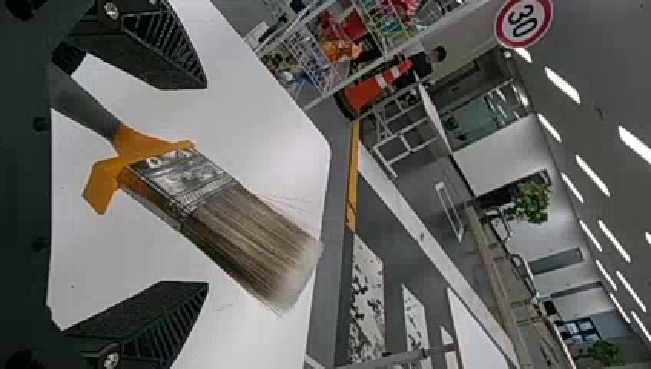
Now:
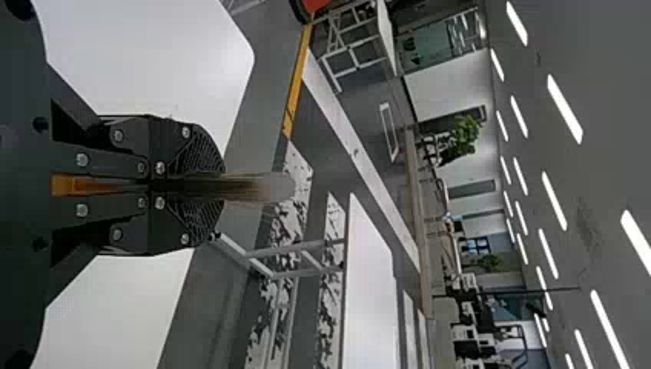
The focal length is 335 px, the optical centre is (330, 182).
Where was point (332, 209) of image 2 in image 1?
[409, 305]
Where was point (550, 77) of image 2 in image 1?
[621, 128]
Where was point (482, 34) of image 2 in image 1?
[525, 102]
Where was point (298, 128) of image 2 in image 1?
[361, 220]
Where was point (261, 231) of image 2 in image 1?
[339, 342]
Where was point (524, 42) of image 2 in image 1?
[576, 100]
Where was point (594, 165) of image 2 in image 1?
out of view
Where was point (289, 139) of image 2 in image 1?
[354, 232]
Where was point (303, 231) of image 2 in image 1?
[383, 335]
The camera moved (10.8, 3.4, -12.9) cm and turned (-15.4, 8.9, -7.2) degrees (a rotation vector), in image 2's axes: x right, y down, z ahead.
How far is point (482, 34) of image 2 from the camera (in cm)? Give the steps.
Same point in image 1: (525, 102)
Lens distortion: small
Without the rotation = (525, 102) rotated by (15.4, -8.9, 7.2) degrees = (489, 32)
Shift in x = 489 - 482 = 7 px, too small to triangulate
Depth ≈ 776.7 cm
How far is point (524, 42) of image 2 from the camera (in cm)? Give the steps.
Same point in image 1: (576, 100)
Lens distortion: small
Without the rotation = (576, 100) rotated by (15.4, -8.9, 7.2) degrees = (535, 39)
Shift in x = 535 - 524 = 11 px
Pixels from centre = 535 - 330 = 205 px
Depth = (focal length · move right - pixels from centre · move ahead) / shift = (335 · 10.8 - 205 · (-12.9)) / 11 = (3618 - (-2644.5)) / 11 = 6262.5 / 11 = 569.3 cm
